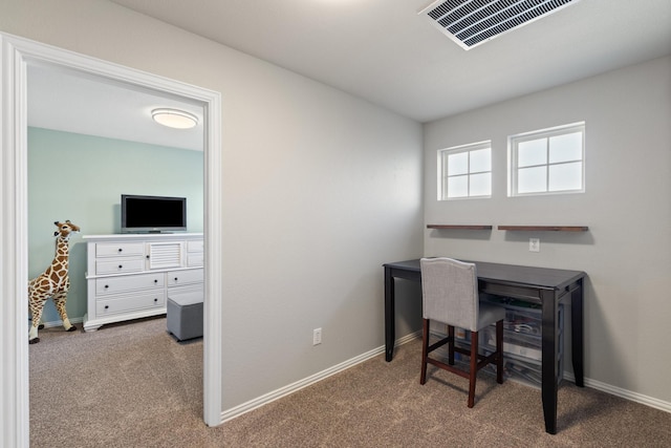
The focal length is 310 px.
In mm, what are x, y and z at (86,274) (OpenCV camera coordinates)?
(-2964, 599, 3746)

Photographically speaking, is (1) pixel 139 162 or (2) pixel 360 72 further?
(1) pixel 139 162

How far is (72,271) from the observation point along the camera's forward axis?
12.8 ft

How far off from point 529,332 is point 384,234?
139cm

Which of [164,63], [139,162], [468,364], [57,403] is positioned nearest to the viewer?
[164,63]

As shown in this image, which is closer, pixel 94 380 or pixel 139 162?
pixel 94 380

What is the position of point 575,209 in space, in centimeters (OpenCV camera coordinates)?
(183, -11, 241)

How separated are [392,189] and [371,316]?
1212 millimetres

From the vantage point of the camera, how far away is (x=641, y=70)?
2115 millimetres

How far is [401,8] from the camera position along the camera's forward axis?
5.22ft

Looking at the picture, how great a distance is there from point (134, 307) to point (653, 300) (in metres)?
4.98

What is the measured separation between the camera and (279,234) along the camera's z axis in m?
2.21

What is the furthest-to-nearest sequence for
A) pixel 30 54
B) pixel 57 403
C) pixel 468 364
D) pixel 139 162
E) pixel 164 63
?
pixel 139 162, pixel 468 364, pixel 57 403, pixel 164 63, pixel 30 54

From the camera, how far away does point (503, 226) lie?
2736 mm

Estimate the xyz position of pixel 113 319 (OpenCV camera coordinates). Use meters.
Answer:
(-2.64, 1.13, 3.74)

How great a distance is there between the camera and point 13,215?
135 centimetres

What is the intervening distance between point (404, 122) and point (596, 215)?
1.78 m

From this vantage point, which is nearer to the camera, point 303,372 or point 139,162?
point 303,372

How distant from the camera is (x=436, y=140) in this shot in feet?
10.8

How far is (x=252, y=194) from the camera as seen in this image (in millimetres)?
2064

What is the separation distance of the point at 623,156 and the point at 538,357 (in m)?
1.56

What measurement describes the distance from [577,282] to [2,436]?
10.9 feet

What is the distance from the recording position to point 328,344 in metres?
2.53
